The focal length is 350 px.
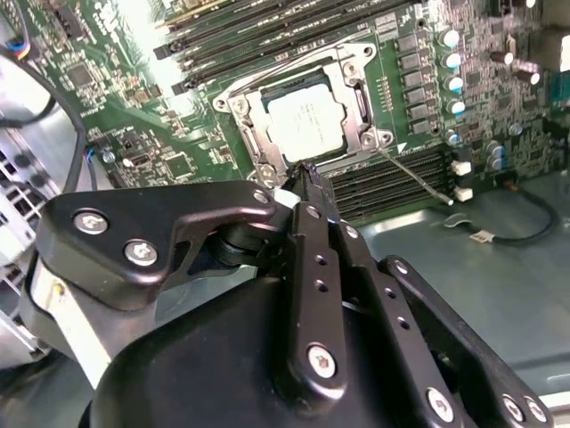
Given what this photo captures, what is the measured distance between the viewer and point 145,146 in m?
0.24

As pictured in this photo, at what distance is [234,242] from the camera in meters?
0.11

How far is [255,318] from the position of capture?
0.08 meters

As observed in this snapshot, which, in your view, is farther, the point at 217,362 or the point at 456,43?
the point at 456,43

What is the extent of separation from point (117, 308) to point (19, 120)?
0.767 feet

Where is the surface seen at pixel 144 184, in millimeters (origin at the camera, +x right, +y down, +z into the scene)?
(-100, -19, 253)

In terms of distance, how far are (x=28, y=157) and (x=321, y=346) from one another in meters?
0.28

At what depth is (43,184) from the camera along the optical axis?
0.26 m

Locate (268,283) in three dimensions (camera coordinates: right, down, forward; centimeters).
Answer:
(-0.4, 1.8, 8.8)

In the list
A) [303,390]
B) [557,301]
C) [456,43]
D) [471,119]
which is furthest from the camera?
[471,119]

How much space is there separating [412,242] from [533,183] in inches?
3.76

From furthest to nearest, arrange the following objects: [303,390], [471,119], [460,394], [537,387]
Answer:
[471,119] > [537,387] > [460,394] > [303,390]

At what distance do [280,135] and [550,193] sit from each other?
181 millimetres

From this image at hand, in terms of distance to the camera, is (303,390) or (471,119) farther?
(471,119)

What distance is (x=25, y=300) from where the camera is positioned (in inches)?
3.25

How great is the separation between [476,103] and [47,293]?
243 mm

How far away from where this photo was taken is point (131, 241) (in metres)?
0.07

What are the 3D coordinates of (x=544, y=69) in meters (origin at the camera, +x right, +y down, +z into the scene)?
(0.157, -0.085, 0.209)

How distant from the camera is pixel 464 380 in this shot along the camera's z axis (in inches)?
3.61

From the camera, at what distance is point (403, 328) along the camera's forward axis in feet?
0.28

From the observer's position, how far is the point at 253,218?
0.11m

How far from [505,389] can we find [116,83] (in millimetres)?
239
